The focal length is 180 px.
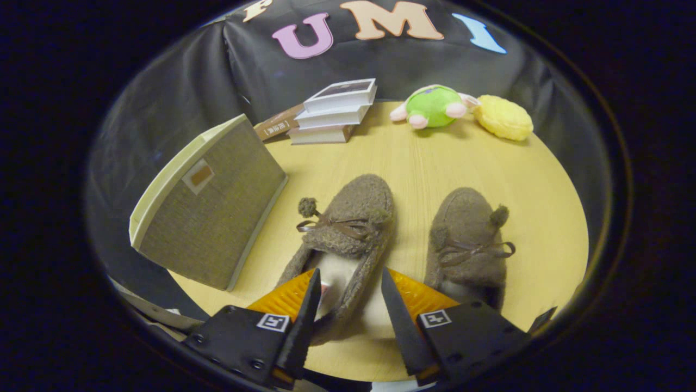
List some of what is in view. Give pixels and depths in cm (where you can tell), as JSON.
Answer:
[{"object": "table", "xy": [434, 163], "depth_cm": 29.2}, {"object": "green plush toy", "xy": [433, 106], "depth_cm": 29.0}, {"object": "storage box", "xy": [209, 204], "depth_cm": 18.4}, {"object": "yellow plush toy", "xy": [503, 118]}]

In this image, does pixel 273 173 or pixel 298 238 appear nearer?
pixel 298 238

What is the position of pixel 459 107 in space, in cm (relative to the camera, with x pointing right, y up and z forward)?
(21.0, 21.5, 25.4)

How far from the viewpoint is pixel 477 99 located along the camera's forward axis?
0.27 meters

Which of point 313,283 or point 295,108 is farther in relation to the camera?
point 295,108

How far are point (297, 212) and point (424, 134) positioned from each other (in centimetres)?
33.0

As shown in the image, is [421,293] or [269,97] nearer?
[421,293]

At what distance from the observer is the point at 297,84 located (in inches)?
26.05

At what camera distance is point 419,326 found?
60 millimetres

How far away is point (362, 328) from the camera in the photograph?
149 millimetres

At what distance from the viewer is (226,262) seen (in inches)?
8.24

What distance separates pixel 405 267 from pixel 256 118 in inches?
43.82

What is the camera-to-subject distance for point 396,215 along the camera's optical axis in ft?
0.80

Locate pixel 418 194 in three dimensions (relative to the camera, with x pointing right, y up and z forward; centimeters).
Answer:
(10.2, 1.7, 26.0)

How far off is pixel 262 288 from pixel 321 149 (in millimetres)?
343

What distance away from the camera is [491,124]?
0.929 ft

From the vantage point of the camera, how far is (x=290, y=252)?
235mm

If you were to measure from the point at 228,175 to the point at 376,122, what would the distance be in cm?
38.7
